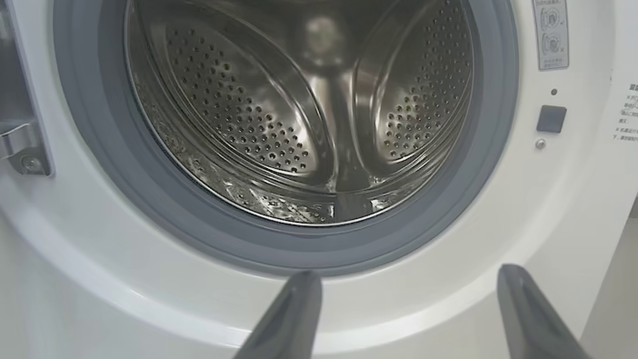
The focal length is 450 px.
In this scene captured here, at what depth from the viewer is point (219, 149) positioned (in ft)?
2.429

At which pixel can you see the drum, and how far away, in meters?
[314, 84], 0.692 meters

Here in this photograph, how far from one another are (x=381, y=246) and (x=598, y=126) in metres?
0.212

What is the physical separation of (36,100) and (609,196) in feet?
1.486

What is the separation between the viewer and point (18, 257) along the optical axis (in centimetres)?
39.9

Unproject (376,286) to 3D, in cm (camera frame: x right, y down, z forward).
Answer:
(5.4, 10.3, 41.7)

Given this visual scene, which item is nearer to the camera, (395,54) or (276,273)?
(276,273)

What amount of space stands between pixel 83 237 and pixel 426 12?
501 millimetres

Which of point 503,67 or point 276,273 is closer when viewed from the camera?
point 503,67

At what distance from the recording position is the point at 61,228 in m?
0.406

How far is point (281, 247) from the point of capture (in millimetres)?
414

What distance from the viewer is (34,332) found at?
0.429 m

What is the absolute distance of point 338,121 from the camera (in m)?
0.712

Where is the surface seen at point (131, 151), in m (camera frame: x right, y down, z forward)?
(-0.140, -0.020, 0.382)

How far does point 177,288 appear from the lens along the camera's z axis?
427mm

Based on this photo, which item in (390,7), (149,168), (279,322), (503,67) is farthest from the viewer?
(390,7)

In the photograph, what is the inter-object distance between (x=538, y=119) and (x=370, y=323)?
0.249 m

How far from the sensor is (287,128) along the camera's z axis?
0.724 meters
